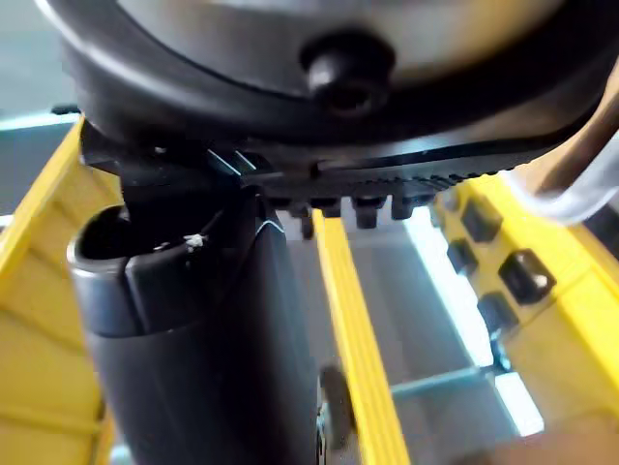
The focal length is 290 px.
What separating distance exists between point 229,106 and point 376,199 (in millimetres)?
54

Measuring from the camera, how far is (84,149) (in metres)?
0.063

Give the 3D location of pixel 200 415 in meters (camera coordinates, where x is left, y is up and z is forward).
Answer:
(0.022, -0.034, 0.056)

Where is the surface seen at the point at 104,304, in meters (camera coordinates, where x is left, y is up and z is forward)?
(0.036, -0.012, 0.049)

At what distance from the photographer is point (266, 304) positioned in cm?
6.8

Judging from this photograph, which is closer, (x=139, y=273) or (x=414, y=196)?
(x=139, y=273)

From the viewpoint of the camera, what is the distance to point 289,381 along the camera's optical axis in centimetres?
7.3

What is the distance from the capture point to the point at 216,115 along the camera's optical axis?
0.053 metres

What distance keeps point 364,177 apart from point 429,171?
0.051ft

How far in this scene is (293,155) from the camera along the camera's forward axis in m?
0.063

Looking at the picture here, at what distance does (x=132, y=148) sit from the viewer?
0.063m

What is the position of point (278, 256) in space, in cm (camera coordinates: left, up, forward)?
(1.0, -0.5, 7.7)

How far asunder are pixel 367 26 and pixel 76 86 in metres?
0.053

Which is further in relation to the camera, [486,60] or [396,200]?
[396,200]

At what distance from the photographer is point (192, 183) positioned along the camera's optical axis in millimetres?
68

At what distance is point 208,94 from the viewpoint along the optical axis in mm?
50

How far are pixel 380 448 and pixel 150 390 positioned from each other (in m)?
0.421

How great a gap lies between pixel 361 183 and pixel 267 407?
5.9 centimetres

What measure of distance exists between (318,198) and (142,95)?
0.055 m

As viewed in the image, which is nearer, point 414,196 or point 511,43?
point 511,43

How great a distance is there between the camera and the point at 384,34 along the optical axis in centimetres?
4.3
